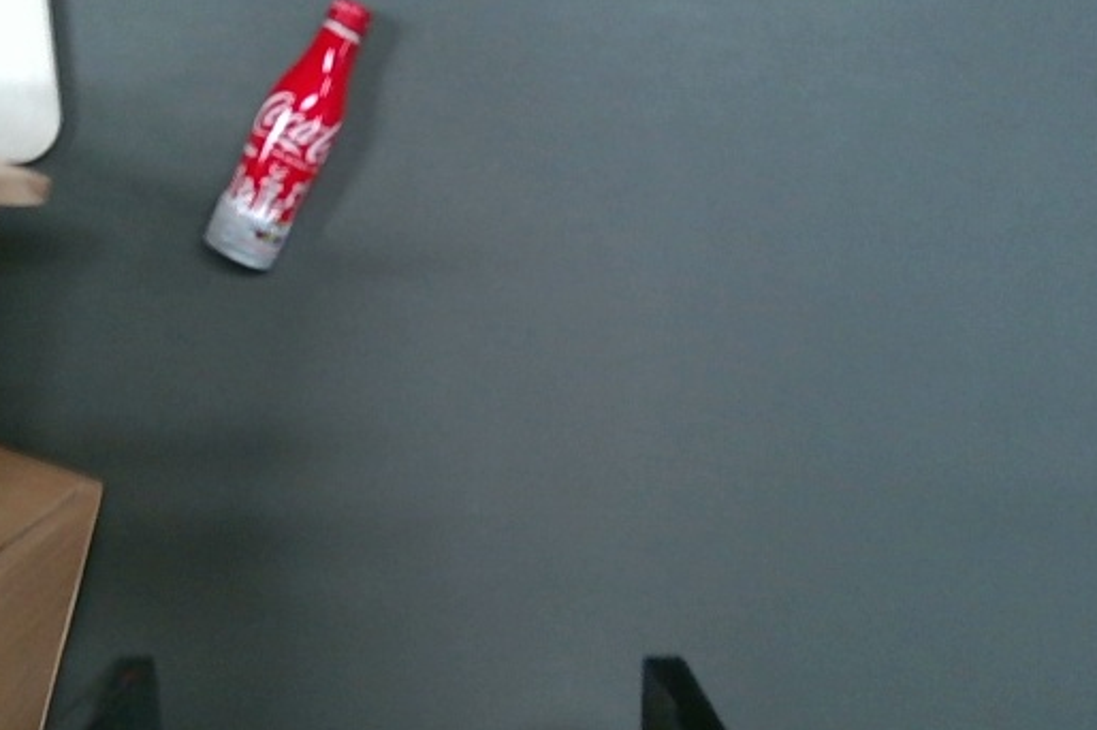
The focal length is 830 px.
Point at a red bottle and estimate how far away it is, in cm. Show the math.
Location: (297, 120)
Edges: (231, 256), (358, 2)
Size in pixels = √((358 − 231)² + (256 − 2)²) = 284 px
Actual size ≈ 19.4 cm
Distance from the camera = focal length × actual size / size in pixels = 830 × 19.4 / 284 = 56.7 cm
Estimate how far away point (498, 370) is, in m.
0.652
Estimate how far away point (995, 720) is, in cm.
73.3
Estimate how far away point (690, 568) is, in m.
0.698
